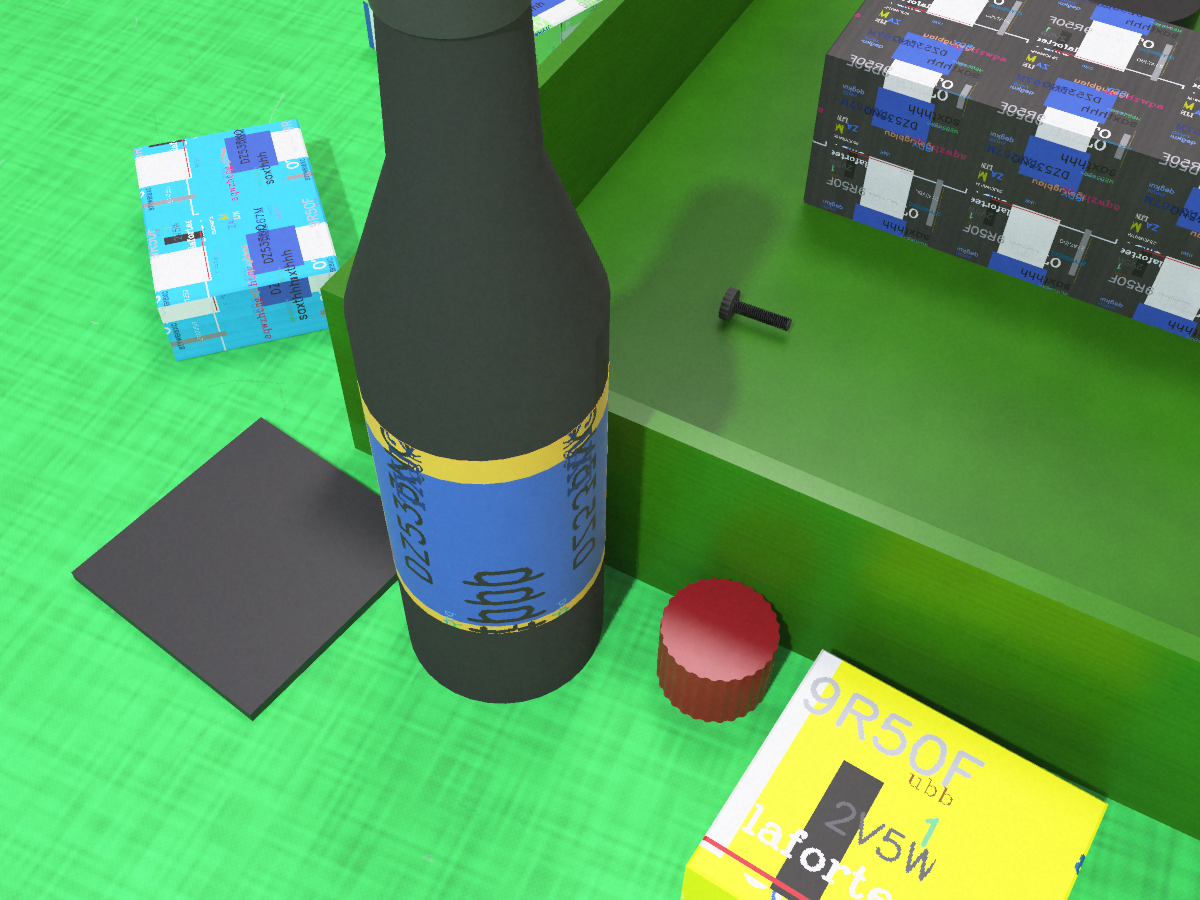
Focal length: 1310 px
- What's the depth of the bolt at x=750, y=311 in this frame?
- 47.1 centimeters.
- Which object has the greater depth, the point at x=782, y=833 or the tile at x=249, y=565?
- The tile at x=249, y=565, it's more distant.
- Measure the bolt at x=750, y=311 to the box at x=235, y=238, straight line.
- Best guess: 18.6 centimeters.
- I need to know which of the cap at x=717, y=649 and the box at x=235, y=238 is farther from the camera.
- The more distant is the box.
